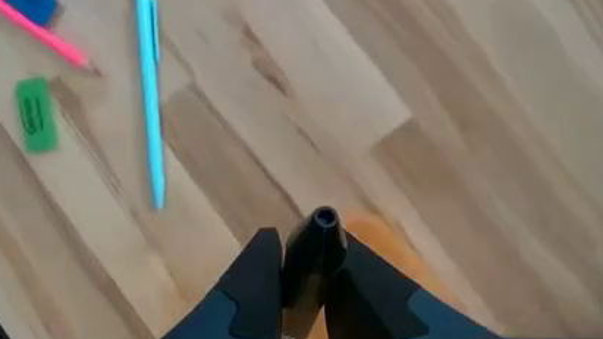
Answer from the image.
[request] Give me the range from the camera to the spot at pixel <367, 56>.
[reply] roughly 28.7 cm
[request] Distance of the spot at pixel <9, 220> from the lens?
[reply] roughly 31.8 cm
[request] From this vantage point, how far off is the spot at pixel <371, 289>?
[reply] roughly 7.7 cm
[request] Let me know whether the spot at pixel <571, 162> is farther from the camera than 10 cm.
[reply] yes
